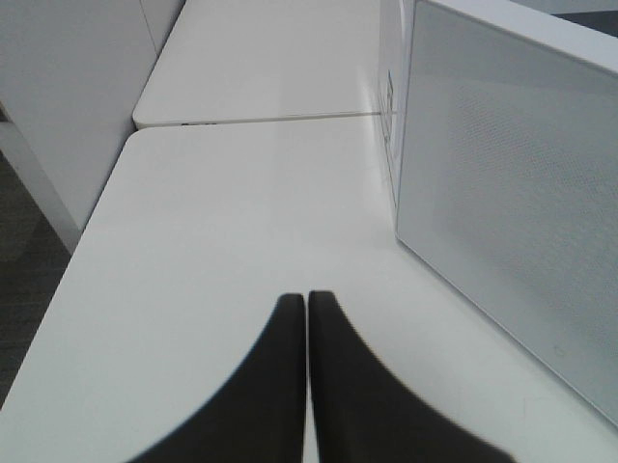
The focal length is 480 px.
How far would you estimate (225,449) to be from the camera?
2.39 inches

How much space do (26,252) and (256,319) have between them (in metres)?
1.443

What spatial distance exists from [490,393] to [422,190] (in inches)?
6.79

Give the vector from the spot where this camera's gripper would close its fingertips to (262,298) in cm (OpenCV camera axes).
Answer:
(-4.4, 5.5, 34.5)

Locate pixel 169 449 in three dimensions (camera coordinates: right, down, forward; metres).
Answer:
(-0.018, 0.030, 0.061)

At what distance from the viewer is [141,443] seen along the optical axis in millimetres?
377

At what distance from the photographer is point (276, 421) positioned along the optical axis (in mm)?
68

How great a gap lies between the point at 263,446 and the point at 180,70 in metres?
0.823

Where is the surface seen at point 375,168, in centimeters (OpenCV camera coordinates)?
(8.4, -5.2, 59.1)

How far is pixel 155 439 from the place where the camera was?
0.379 metres

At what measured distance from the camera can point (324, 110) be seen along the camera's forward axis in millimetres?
693

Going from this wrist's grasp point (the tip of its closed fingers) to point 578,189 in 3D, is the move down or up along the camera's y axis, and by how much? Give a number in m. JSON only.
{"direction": "up", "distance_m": 0.044}

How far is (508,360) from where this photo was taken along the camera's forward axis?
401 mm

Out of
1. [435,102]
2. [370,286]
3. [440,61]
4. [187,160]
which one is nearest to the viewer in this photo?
[440,61]

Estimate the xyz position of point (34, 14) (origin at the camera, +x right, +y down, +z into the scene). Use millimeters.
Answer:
(-275, -197, 484)

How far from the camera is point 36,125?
48.0cm

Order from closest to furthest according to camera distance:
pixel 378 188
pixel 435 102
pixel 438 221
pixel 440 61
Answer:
pixel 440 61
pixel 435 102
pixel 438 221
pixel 378 188

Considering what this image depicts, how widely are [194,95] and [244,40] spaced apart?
0.623 feet

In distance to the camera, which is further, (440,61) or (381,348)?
(381,348)

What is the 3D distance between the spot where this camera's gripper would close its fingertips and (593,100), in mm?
214

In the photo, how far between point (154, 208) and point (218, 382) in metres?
0.247

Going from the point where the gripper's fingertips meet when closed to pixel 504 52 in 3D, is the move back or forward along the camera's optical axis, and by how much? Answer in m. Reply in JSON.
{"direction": "forward", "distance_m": 0.159}

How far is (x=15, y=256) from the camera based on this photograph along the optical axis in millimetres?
1582

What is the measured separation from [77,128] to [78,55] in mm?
89

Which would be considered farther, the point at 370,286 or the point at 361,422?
the point at 370,286

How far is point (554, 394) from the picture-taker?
37.8 centimetres
